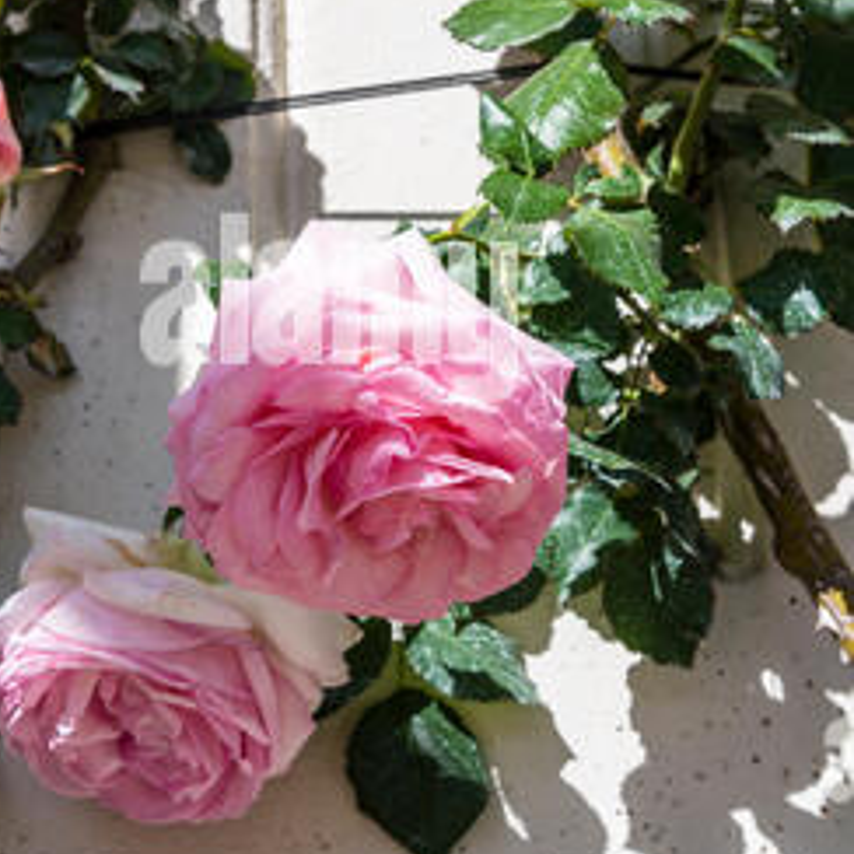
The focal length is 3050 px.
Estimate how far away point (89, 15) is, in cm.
94.3
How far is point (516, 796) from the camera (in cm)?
85.3
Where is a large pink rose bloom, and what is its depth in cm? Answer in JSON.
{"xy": [369, 435], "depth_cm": 72.4}
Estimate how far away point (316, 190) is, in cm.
92.8
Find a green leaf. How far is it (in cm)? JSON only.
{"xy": [551, 8], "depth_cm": 84.1}
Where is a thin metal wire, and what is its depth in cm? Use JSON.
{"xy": [334, 99], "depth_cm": 92.8}
